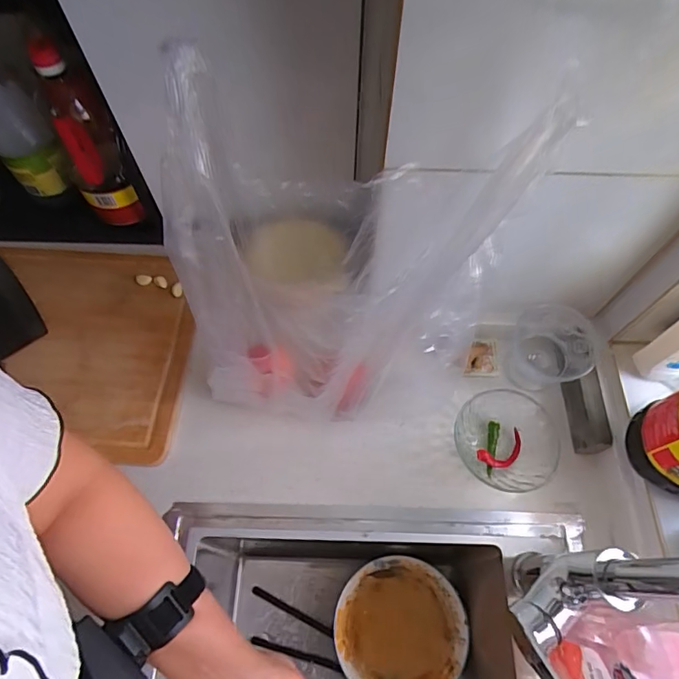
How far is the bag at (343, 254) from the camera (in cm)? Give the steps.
Endpoints: (167, 123), (576, 123)
Actual size ≈ 38.3 cm
Size in the image = 576 - 167 = 409 px
Focal length ≈ 480 px
Distance from the camera = focal length × actual size / size in the image = 480 × 38.3 / 409 = 44.9 cm
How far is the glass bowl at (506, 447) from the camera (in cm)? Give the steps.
Endpoints: (454, 440), (559, 440)
Actual size ≈ 12.7 cm
Size in the image = 559 - 454 = 105 px
Distance from the camera = focal length × actual size / size in the image = 480 × 12.7 / 105 = 58.1 cm
